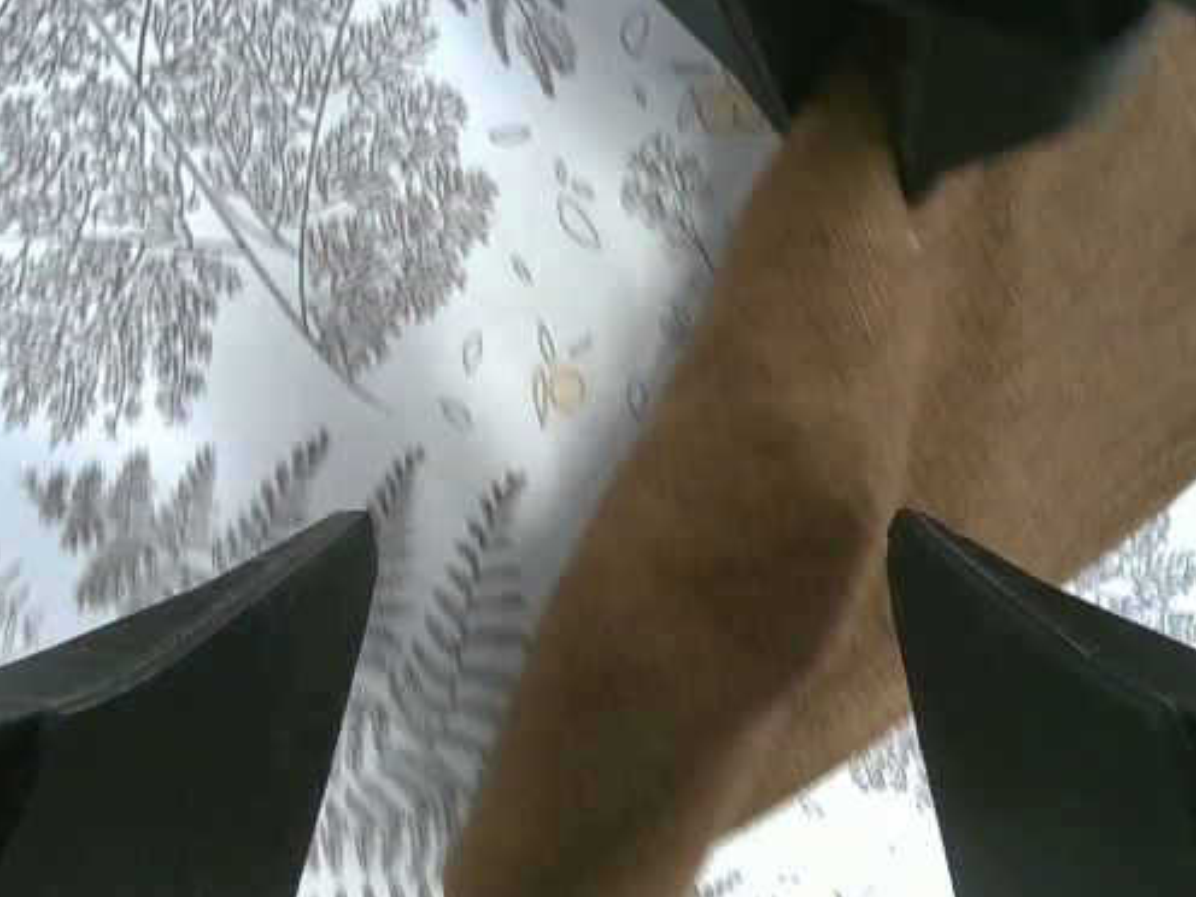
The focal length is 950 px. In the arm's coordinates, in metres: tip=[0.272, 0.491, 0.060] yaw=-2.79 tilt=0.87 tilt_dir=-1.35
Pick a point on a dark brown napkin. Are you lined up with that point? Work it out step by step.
Dark brown napkin: at (1018, 360)
Going straight down, the gripper lands at: (617, 524)
Offset right in the picture ≈ 0.085 m
Offset up in the picture ≈ 0.029 m
Picture right, in the arm's axes = (cos(yaw), sin(yaw)) = (cos(-2.79), sin(-2.79)) = (-0.939, -0.344)
Picture up, in the arm's axes = (-sin(yaw), cos(yaw)) = (0.344, -0.939)
Move = offset right × picture right + offset up × picture up = 0.085 × (-0.939, -0.344) + 0.029 × (0.344, -0.939) = (-0.070, -0.056) m
Goal = tip + move = (0.272, 0.491) + (-0.070, -0.056) = (0.202, 0.435) m
Distance to move = √((-0.070)² + (-0.056)²) = 0.090 m
Lined up (within 0.02 m)? 0.090 ≥ 0.02, so no
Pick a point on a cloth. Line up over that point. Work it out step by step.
Cloth: at (119, 389)
Going straight down, the gripper lands at: (617, 524)
Offset right in the picture ≈ -0.089 m
Offset up in the picture ≈ 0.024 m
Picture right, in the arm's axes = (cos(yaw), sin(yaw)) = (cos(-2.79), sin(-2.79)) = (-0.939, -0.344)
Picture up, in the arm's axes = (-sin(yaw), cos(yaw)) = (0.344, -0.939)
Move = offset right × picture right + offset up × picture up = -0.089 × (-0.939, -0.344) + 0.024 × (0.344, -0.939) = (0.092, 0.008) m
Goal = tip + move = (0.272, 0.491) + (0.092, 0.008) = (0.364, 0.499) m
Distance to move = √(0.092² + 0.008²) = 0.092 m
Lined up already (within 0.02 m)? 0.092 ≥ 0.02, so no
